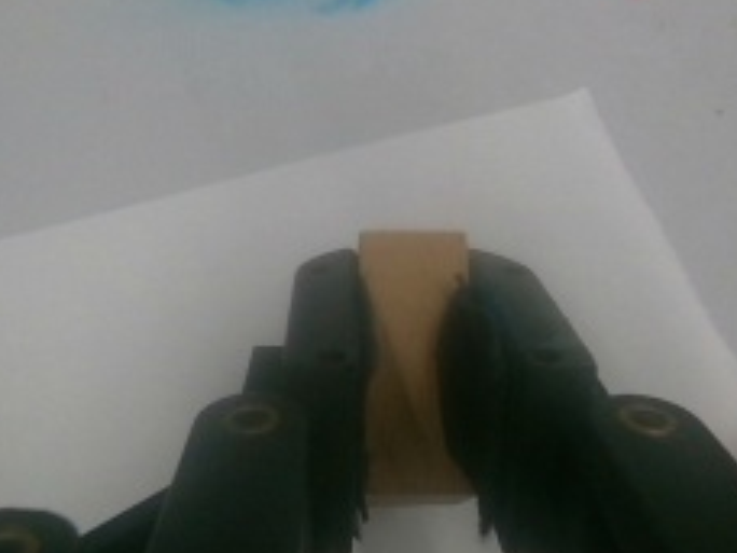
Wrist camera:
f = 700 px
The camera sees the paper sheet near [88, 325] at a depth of 0.127 m.
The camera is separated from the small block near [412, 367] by 0.097 m.
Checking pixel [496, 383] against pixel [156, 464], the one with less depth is pixel [496, 383].
